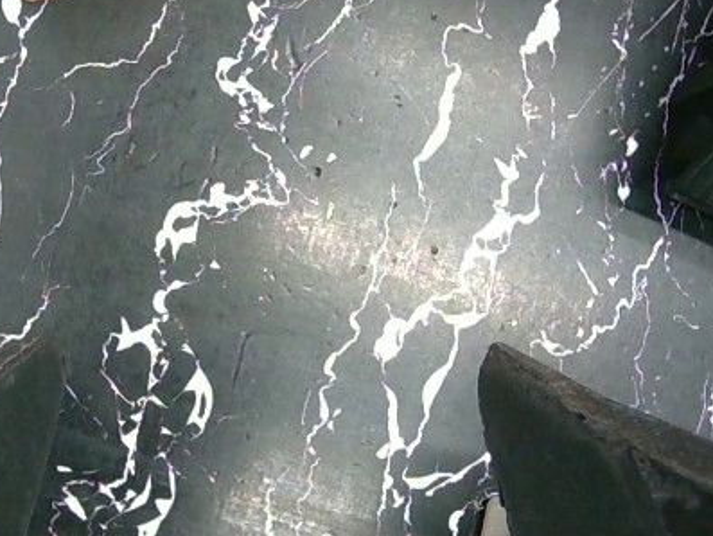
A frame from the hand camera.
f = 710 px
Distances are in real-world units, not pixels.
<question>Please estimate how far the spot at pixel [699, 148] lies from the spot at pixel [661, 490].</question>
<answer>28.1 centimeters</answer>
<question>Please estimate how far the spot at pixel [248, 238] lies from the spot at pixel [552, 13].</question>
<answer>17.9 centimeters</answer>
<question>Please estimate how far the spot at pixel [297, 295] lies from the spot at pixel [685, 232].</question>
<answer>18.7 centimeters</answer>
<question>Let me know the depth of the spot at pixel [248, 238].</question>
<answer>31.0 centimeters</answer>
